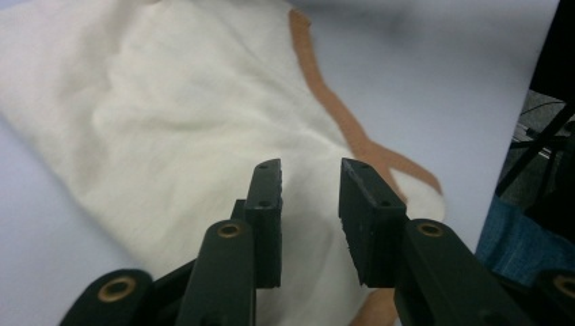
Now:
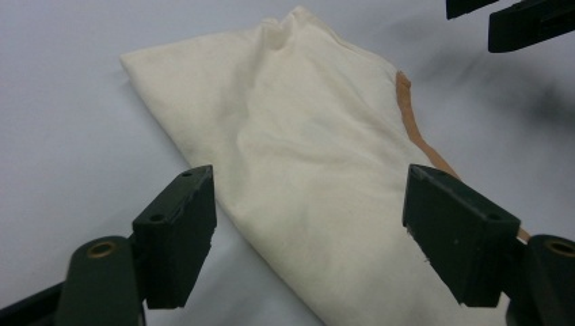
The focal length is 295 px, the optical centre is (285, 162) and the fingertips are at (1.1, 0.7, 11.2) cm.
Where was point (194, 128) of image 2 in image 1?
[30, 111]
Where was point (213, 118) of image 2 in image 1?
[53, 97]
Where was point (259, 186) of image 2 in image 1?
[119, 168]
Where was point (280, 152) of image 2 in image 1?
[148, 124]
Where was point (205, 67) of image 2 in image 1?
[45, 35]
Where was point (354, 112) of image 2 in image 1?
[237, 64]
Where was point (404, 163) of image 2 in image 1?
[293, 115]
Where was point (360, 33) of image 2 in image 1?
out of view
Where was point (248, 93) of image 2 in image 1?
[110, 60]
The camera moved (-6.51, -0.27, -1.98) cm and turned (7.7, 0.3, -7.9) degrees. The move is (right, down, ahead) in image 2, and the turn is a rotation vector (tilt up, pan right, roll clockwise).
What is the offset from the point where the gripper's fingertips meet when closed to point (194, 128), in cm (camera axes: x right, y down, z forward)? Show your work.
In image 1: (30, 111)
Lens distortion: small
Corrected for the turn = (30, 111) rotated by (-7.7, -0.3, 7.9) degrees = (39, 117)
Parallax in x = 39 - 194 = -155 px
Pixels from centre = 39 - 285 = -246 px
Depth = (focal length · move right - pixels from centre · move ahead) / parallax = (295 · (-6.51) - (-246) · (-1.98)) / (-155) = (-1920.45 - 487.08) / (-155) = -2407.53 / (-155) = 15.5 cm
Right of the camera = (x - centre x) · depth / focal length = (194 - 285) · 15.5 / 295 = -4.8 cm
Down from the camera = (y - centre y) · depth / focal length = (128 - 162) · 15.5 / 295 = -1.8 cm
From the fingertips = (right, down, depth) - fingertips = (-4.8, -1.8, 15.5) - (1.1, 0.7, 11.2) = (-5.9, -2.5, 4.3) cm
If I closed now, would that point be between the fingertips? no
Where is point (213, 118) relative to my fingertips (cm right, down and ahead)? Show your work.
In image 1: (53, 97)
Lens distortion: small
Corrected for the turn = (53, 97) rotated by (-7.7, -0.3, 7.9) degrees = (65, 107)
Parallax in x = 65 - 213 = -148 px
Pixels from centre = 65 - 285 = -220 px
Depth = (focal length · move right - pixels from centre · move ahead) / parallax = (295 · (-6.51) - (-220) · (-1.98)) / (-148) = (-1920.45 - 435.6) / (-148) = -2356.05 / (-148) = 15.9 cm
Right of the camera = (x - centre x) · depth / focal length = (213 - 285) · 15.9 / 295 = -3.9 cm
Down from the camera = (y - centre y) · depth / focal length = (118 - 162) · 15.9 / 295 = -2.4 cm
From the fingertips = (right, down, depth) - fingertips = (-3.9, -2.4, 15.9) - (1.1, 0.7, 11.2) = (-5.0, -3.1, 4.7) cm
If I closed now, would that point be between the fingertips? no
